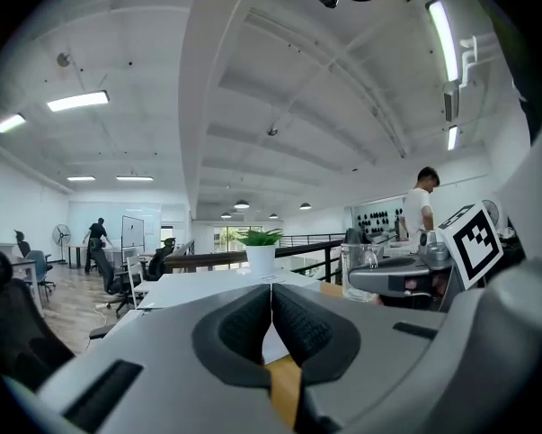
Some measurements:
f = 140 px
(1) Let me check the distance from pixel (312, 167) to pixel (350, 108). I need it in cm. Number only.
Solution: 304
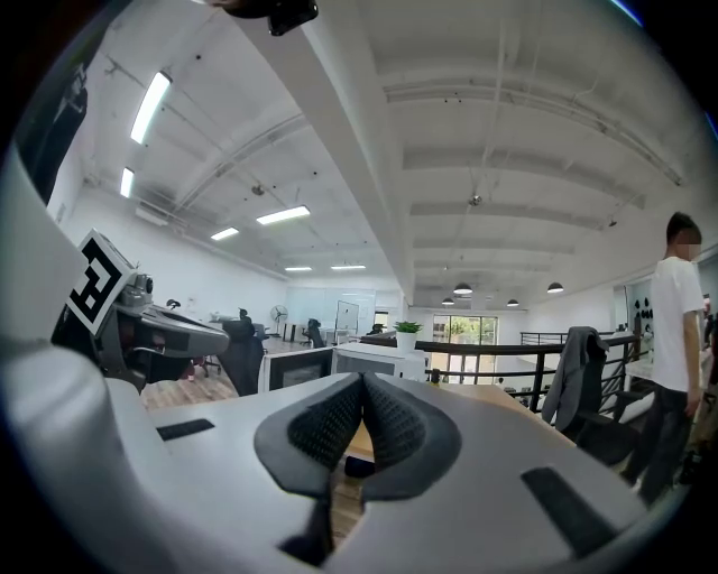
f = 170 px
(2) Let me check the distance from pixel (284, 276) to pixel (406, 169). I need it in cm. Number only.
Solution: 632
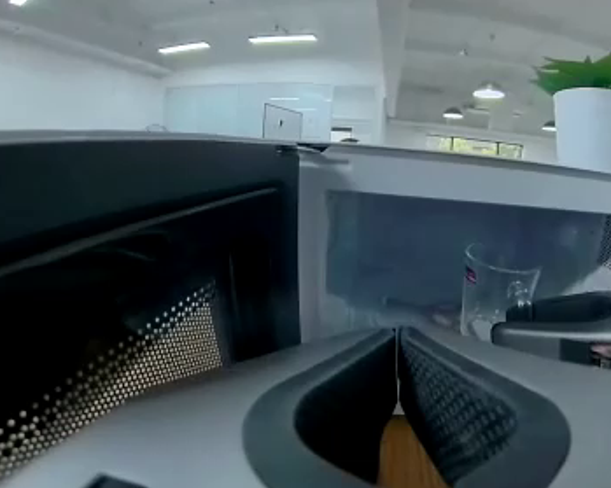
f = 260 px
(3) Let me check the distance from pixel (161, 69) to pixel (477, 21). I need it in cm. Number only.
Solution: 698
